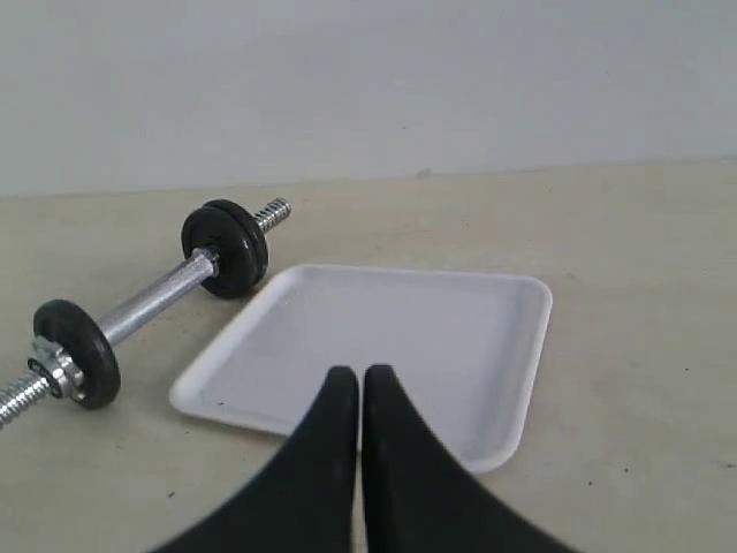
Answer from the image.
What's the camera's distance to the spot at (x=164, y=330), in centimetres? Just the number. 53.0
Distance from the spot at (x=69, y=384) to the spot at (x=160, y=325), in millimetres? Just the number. 130
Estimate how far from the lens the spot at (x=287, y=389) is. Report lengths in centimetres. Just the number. 41.8
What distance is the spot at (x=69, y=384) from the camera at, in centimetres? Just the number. 41.3
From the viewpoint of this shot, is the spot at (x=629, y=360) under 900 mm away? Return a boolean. true
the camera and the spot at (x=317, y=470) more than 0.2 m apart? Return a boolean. false
